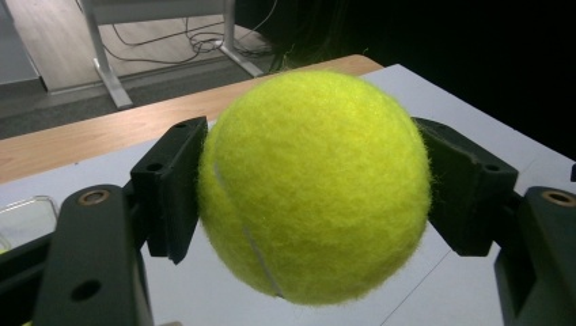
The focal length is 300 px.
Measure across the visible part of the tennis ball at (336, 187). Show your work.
Actual span: about 6.8 cm
Endpoints: (199, 187), (429, 187)
Span in pixels = 429 - 199 = 230 px
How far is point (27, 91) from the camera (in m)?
1.405
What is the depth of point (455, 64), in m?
1.188
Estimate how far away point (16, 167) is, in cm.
32.1
